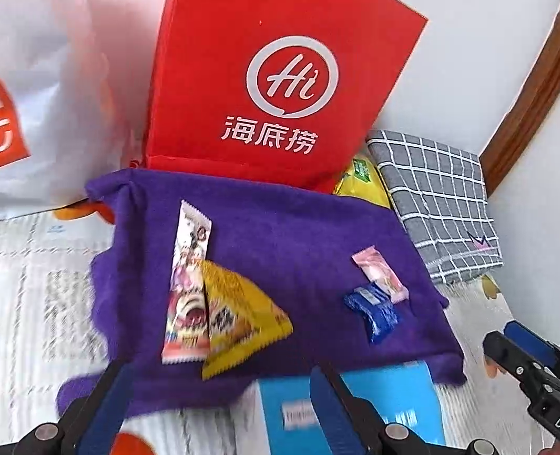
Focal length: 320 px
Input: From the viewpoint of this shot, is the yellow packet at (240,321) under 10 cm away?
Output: No.
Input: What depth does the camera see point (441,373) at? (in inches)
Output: About 11.2 in.
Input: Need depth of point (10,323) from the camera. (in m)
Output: About 0.170 m.
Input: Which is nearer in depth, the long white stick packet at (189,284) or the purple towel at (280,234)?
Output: The long white stick packet.
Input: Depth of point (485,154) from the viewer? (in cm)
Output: About 62.6 cm.
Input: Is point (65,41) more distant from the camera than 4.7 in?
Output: Yes.
